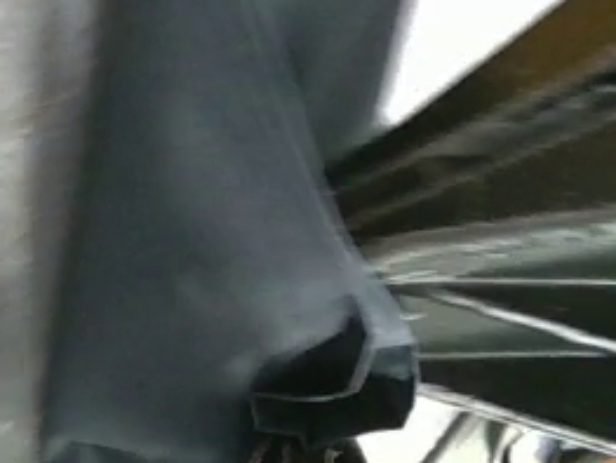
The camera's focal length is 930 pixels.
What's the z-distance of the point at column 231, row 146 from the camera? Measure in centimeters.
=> About 10.5 cm
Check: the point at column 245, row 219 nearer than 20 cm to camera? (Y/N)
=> Y
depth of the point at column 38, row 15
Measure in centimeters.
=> About 9.4 cm
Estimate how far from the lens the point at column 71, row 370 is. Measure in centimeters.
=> About 11.9 cm
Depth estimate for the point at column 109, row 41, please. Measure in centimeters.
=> About 10.4 cm
